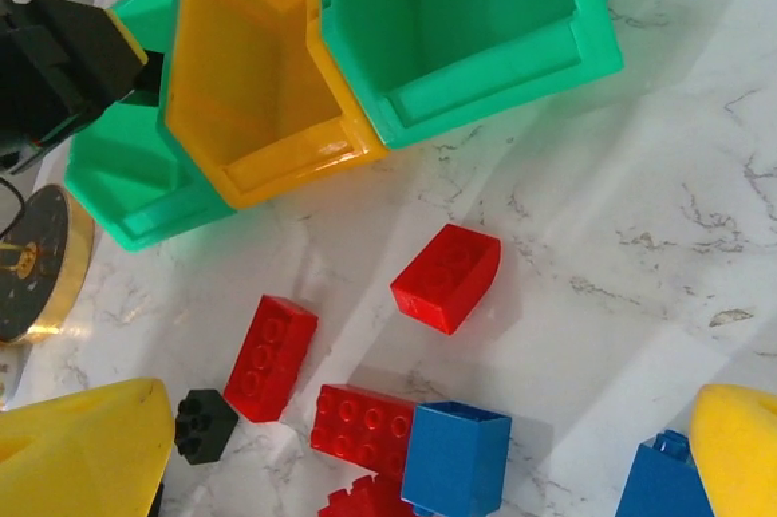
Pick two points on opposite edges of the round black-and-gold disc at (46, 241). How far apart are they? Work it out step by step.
Physical span ≈ 14.8 cm
Edges: (46, 186), (46, 336)
Span in the image = 336 - 186 = 150 px
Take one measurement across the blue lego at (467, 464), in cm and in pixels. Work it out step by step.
Physical span ≈ 4.1 cm
Edges: (408, 456), (503, 470)
Span in the image = √((503 - 408)² + (470 - 456)²) = 96 px
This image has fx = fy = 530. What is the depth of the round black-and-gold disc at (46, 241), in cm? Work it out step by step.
Distance = focal length × physical span / span in the image = 530 × 14.8 / 150 = 52.3 cm
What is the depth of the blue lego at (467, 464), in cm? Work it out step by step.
Distance = focal length × physical span / span in the image = 530 × 4.1 / 96 = 22.6 cm
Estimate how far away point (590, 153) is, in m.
0.25
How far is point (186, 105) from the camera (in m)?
0.31
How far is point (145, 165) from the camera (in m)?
0.40
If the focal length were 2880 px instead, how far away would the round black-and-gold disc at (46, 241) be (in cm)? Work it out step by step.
Distance = focal length × physical span / span in the image = 2880 × 14.8 / 150 = 284.2 cm
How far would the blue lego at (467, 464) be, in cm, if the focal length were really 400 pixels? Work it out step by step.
Distance = focal length × physical span / span in the image = 400 × 4.1 / 96 = 17.1 cm
